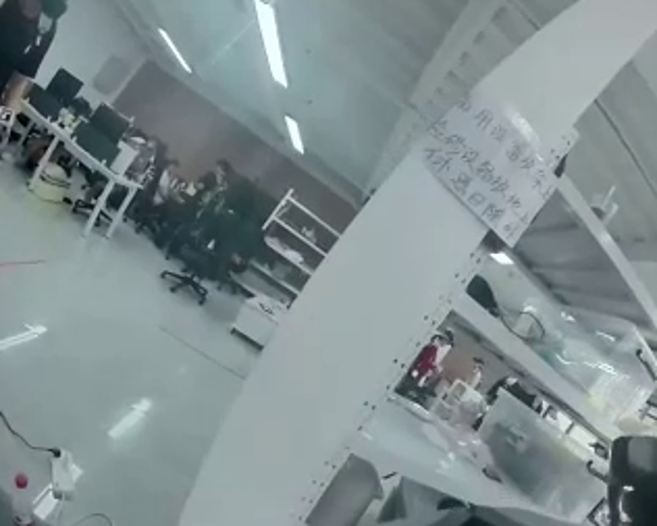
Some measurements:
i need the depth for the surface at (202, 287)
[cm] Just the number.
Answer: 447.8
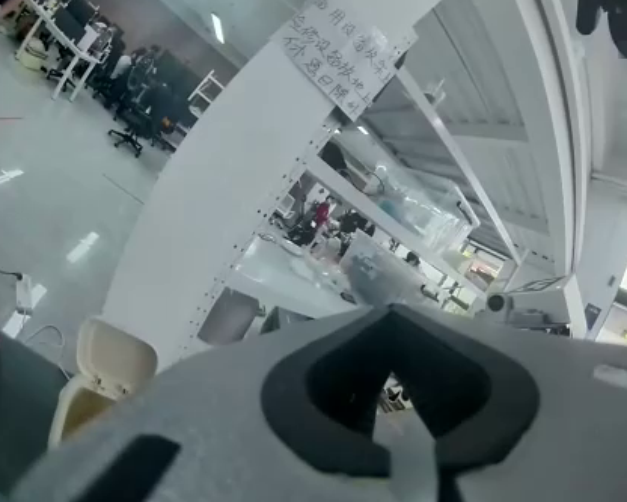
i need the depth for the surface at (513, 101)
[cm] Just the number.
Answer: 110.1
